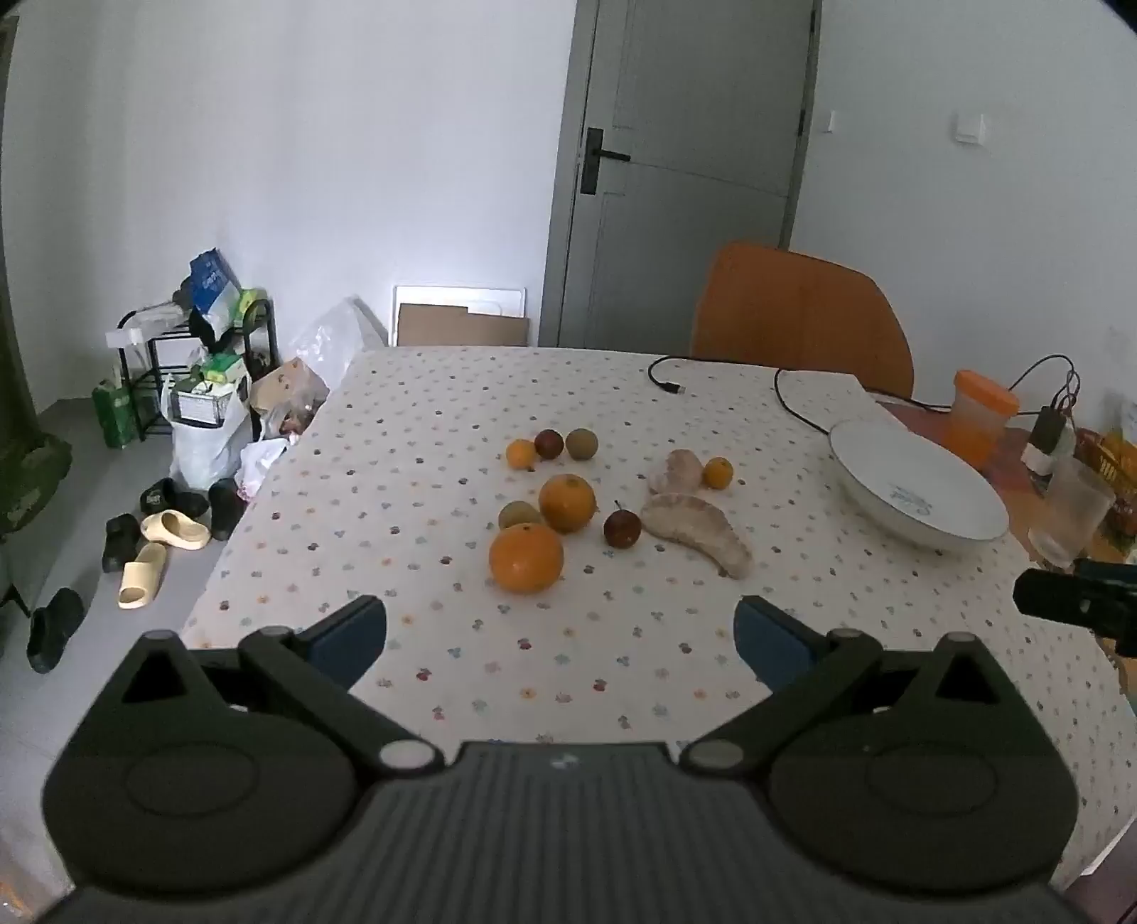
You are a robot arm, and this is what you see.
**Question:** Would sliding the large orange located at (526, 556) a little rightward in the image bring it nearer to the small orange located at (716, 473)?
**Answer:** yes

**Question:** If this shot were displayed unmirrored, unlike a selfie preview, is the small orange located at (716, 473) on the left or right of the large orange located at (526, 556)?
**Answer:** right

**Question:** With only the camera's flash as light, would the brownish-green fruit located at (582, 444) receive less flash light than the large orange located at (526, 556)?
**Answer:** yes

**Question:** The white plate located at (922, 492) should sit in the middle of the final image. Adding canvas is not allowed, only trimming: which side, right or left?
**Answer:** left

